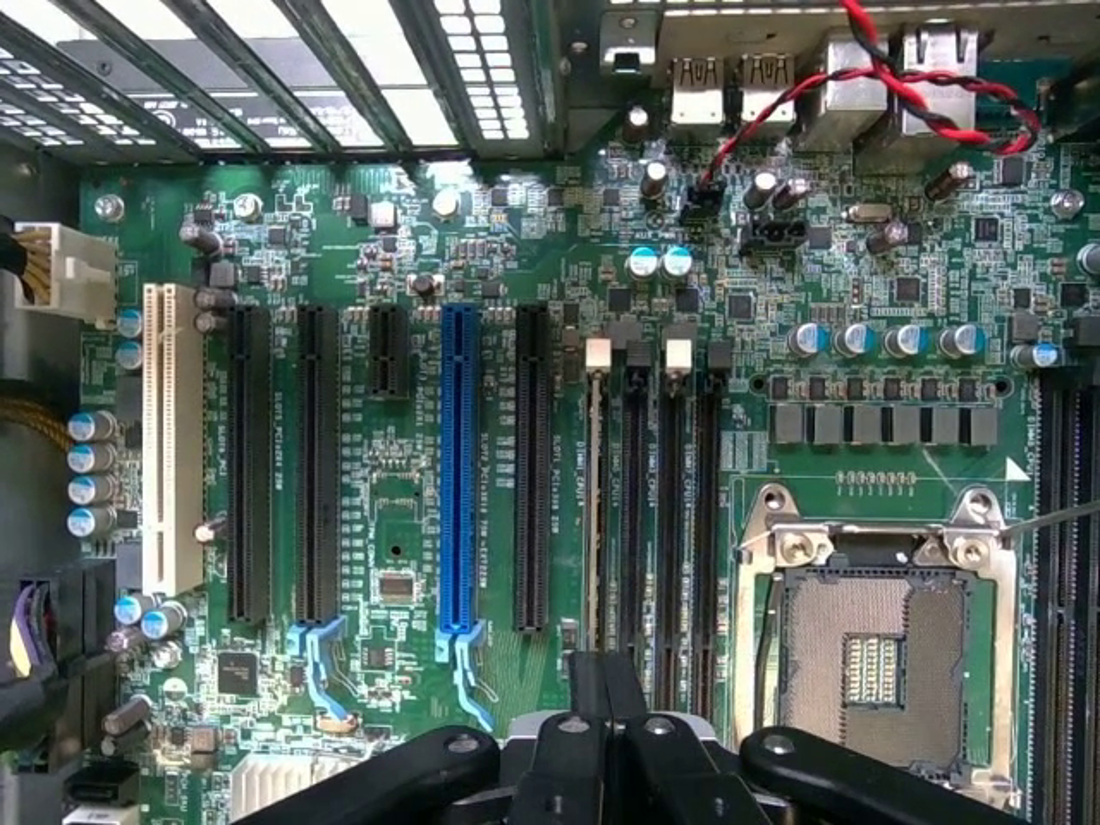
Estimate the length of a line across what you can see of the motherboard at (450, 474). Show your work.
Physical size ~ 27.0 cm
Edges: (79, 481), (1039, 465)
Size in pixels = sqrt((1039 - 79)**2 + (481 - 465)**2) = 960 px
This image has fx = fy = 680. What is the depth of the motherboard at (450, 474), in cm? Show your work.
Depth = focal length * physical size / size in pixels = 680 * 27.0 / 960 = 19.1 cm
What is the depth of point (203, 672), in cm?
19.9
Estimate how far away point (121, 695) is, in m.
0.20
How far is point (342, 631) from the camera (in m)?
0.20
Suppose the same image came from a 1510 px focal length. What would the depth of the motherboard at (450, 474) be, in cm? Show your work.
Depth = focal length * physical size / size in pixels = 1510 * 27.0 / 960 = 42.5 cm
